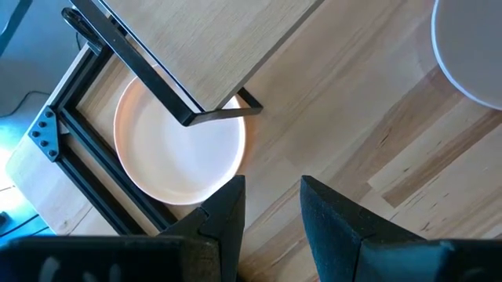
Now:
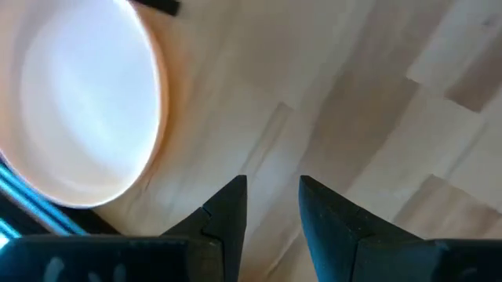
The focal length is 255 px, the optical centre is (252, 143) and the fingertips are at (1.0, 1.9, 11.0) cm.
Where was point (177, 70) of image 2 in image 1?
[251, 139]
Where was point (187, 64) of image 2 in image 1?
[258, 138]
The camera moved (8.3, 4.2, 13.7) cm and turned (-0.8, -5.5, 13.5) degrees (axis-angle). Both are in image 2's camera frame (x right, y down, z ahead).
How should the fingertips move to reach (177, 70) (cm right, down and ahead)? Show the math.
Same point in image 1: (251, 139)
Lens distortion: small
Without the rotation = (251, 139) rotated by (0.8, 5.5, -13.5) degrees = (274, 133)
Disparity in x = 274 - 177 = 97 px
Pixels from centre = 274 - 252 = 22 px
Depth = (focal length * move right - pixels from centre * move ahead) / disparity = (255 * 8.3 - 22 * 13.7) / 97 = (2116.5 - 301.4) / 97 = 1815.1 / 97 = 18.7 cm
Right of the camera = (x - centre x) * depth / focal length = (177 - 252) * 18.7 / 255 = -5.5 cm
Down from the camera = (y - centre y) * depth / focal length = (70 - 143) * 18.7 / 255 = -5.4 cm
From the fingertips = (right, down, depth) - fingertips = (-5.5, -5.4, 18.7) - (1.0, 1.9, 11.0) = (-6.5, -7.3, 7.7) cm
Between the fingers? no
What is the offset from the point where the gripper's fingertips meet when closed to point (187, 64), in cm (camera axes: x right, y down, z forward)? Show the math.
Same point in image 1: (258, 138)
Lens distortion: small
Without the rotation = (258, 138) rotated by (0.8, 5.5, -13.5) degrees = (281, 130)
Disparity in x = 281 - 187 = 94 px
Pixels from centre = 281 - 252 = 29 px
Depth = (focal length * move right - pixels from centre * move ahead) / disparity = (255 * 8.3 - 29 * 13.7) / 94 = (2116.5 - 397.3) / 94 = 1719.2 / 94 = 18.3 cm
Right of the camera = (x - centre x) * depth / focal length = (187 - 252) * 18.3 / 255 = -4.7 cm
Down from the camera = (y - centre y) * depth / focal length = (64 - 143) * 18.3 / 255 = -5.7 cm
From the fingertips = (right, down, depth) - fingertips = (-4.7, -5.7, 18.3) - (1.0, 1.9, 11.0) = (-5.7, -7.6, 7.3) cm
Between the fingers? no
